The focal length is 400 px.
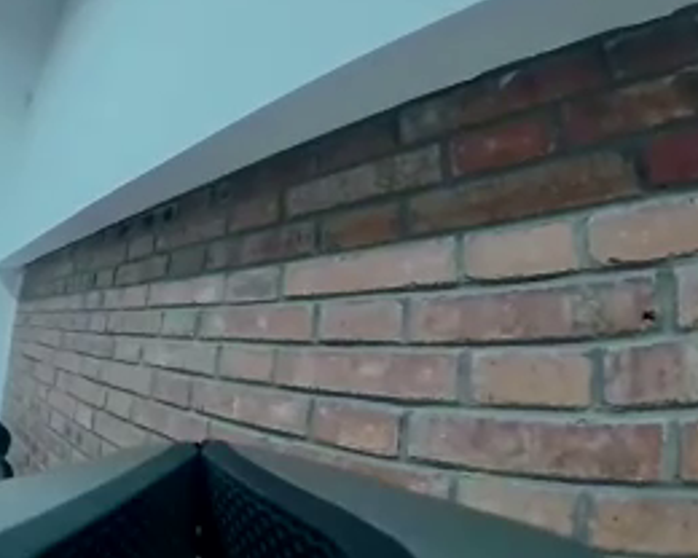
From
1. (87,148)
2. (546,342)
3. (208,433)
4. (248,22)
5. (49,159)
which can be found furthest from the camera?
(49,159)

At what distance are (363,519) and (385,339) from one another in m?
0.386

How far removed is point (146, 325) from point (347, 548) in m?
0.772

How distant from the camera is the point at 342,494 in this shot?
0.087 meters

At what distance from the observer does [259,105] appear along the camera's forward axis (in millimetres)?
440

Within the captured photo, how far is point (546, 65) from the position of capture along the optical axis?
0.412 m

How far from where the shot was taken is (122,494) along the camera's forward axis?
72 mm

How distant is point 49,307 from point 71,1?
5.777 ft

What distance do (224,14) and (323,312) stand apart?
47.5cm

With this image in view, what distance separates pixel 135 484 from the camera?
7.7 cm

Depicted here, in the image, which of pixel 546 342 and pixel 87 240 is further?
pixel 87 240

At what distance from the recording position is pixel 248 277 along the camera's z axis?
1.968 ft

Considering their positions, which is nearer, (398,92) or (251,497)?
(251,497)

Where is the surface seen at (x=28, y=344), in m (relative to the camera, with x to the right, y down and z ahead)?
(-1.158, 0.270, 1.179)

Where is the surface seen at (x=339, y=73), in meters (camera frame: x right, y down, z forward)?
(-0.001, -0.207, 0.393)

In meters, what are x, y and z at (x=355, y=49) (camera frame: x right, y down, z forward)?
(0.017, -0.222, 0.373)

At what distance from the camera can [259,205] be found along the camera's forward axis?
0.616 m

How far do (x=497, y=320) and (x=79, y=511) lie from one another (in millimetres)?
393

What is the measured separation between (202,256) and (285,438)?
1.135ft

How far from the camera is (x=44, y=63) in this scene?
5.126 ft

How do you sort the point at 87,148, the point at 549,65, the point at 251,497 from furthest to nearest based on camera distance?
the point at 87,148
the point at 549,65
the point at 251,497

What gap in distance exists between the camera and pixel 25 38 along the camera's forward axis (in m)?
1.507

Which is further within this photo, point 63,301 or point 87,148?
point 63,301
